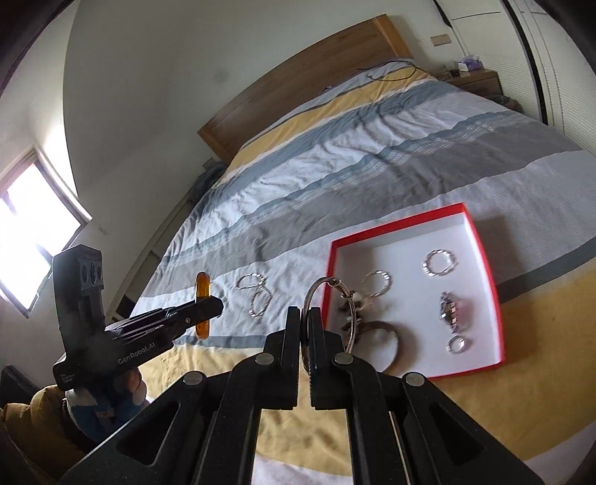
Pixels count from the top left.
[request] Find which of the surface at (311, 426) and the surface at (208, 199) lies farther from the camera.
[reply] the surface at (208, 199)
[request] Would you say the surface at (121, 231) or the surface at (463, 296) is farther from the camera?
[reply] the surface at (121, 231)
[request] I want to know how far the surface at (170, 87) is from the camera.
[reply] 143 cm
[request] how far the surface at (463, 296) from the surface at (184, 271)
[reply] 88 cm
[request] What is the direct line distance between the surface at (208, 199) and the surface at (311, 426)?
[reply] 151 cm
[request] What distance is the surface at (142, 194) from the camera at?
[reply] 157 cm
[request] What is the depth value of the surface at (184, 271)?
[reply] 81 cm
